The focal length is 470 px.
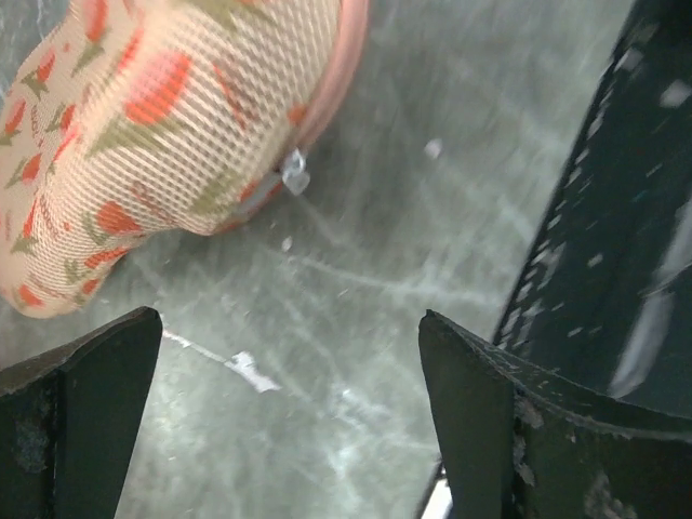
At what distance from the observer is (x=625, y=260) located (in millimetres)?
267

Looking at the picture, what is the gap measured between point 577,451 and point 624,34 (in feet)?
0.967

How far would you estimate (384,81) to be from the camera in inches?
11.61

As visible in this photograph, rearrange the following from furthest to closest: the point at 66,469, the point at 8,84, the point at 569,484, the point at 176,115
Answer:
the point at 8,84 → the point at 176,115 → the point at 66,469 → the point at 569,484

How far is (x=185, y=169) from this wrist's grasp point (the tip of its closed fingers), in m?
0.059

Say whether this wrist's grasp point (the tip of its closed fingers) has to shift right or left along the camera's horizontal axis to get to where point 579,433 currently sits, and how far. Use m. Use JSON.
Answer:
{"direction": "right", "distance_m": 0.050}

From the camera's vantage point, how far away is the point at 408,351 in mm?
278

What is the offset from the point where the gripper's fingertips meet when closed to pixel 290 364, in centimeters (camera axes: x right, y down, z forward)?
(-1.6, 4.7, 13.7)

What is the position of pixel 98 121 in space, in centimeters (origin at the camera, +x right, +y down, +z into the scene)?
(-8.9, -4.9, 16.0)

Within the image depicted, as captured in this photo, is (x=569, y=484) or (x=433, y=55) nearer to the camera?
(x=569, y=484)

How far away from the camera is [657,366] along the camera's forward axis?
10.15 inches

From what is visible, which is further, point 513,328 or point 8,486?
point 513,328

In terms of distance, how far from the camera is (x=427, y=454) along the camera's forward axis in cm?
27.2

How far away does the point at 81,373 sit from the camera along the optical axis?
0.093 metres

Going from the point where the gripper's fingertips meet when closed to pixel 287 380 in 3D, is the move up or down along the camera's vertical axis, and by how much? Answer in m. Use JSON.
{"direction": "down", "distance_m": 0.056}

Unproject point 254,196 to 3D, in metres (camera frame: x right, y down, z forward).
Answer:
(-0.032, -0.022, 0.160)

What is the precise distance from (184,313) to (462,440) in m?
0.229

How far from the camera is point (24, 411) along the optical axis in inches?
2.89

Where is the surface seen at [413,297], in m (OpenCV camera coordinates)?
(0.039, 0.023, 0.281)

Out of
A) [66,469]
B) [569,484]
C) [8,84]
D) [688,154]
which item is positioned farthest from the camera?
[8,84]

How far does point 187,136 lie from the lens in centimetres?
14.5

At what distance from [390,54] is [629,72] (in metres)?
0.136

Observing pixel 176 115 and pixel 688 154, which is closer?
pixel 176 115

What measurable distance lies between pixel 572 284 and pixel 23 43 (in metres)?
0.414

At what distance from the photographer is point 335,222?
0.290 meters

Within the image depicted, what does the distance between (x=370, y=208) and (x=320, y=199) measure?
0.032 m

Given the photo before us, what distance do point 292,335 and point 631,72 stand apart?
0.812 ft
